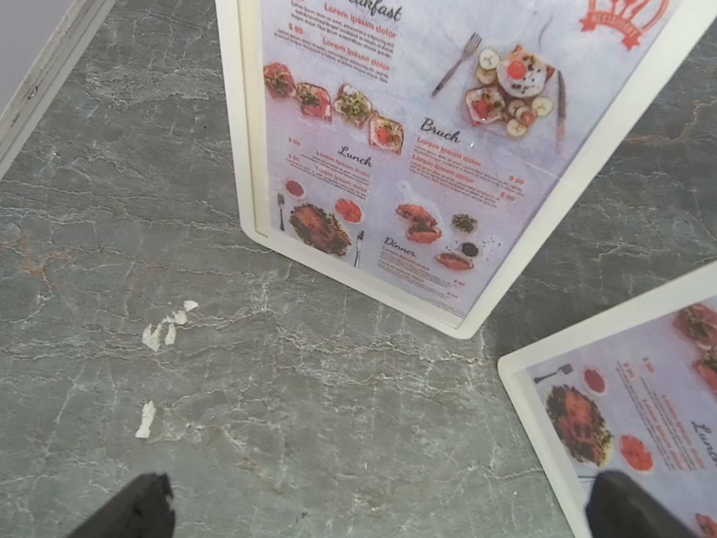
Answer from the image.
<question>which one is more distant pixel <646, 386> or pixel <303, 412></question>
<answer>pixel <303, 412></answer>
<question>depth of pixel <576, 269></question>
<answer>approx. 30.8 cm</answer>
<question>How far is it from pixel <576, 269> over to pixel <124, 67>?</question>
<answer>approx. 37.4 cm</answer>
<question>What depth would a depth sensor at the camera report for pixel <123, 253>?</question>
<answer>approx. 30.4 cm</answer>
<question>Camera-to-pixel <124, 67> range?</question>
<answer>approx. 34.8 cm</answer>
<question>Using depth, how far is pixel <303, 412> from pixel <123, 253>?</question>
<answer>approx. 15.9 cm</answer>
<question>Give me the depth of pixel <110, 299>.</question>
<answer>approx. 29.5 cm</answer>
